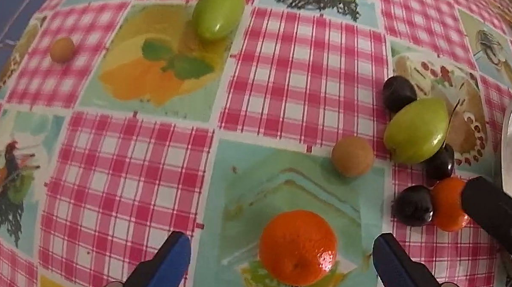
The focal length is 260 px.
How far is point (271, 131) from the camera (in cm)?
16.9
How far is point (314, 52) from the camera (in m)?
0.193
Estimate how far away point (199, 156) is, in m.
0.159
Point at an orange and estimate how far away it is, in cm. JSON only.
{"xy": [298, 243], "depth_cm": 12.0}
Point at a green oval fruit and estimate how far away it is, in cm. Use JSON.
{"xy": [219, 8], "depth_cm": 16.1}
